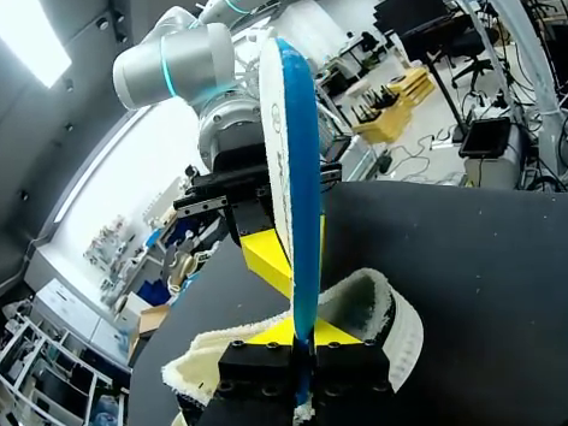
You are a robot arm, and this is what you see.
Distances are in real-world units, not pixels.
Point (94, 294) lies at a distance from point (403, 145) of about 5.08 metres.
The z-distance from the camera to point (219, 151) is 0.19 metres.
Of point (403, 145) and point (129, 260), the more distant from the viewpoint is point (129, 260).
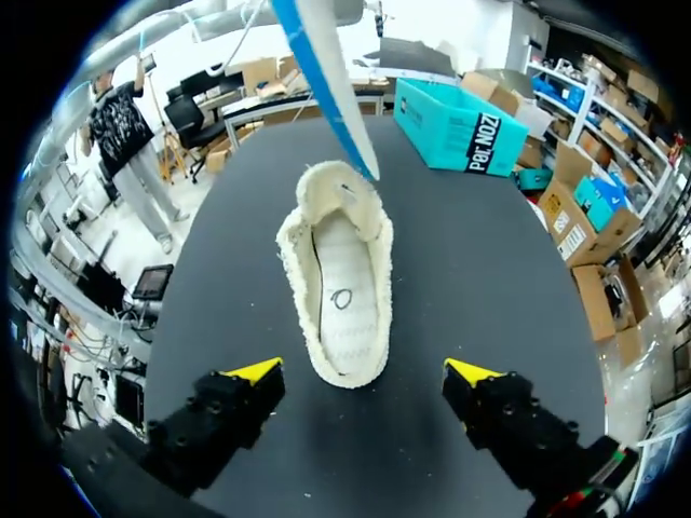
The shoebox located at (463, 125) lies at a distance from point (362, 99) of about 1.07 metres.
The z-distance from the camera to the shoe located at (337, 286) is 0.25 metres.
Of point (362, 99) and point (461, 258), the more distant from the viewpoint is point (362, 99).
